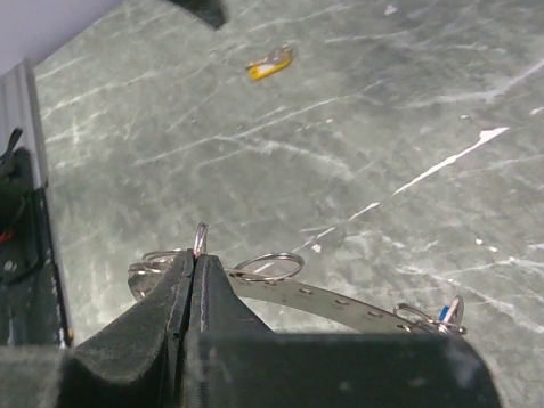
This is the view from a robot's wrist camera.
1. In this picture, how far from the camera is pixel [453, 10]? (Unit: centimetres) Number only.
47.8
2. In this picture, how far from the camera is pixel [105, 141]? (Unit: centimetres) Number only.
58.7
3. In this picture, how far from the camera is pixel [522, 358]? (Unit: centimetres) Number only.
33.5
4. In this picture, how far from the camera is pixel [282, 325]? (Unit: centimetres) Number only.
40.1
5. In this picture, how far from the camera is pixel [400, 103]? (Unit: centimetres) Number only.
45.5
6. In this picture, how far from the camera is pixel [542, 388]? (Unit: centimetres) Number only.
32.4
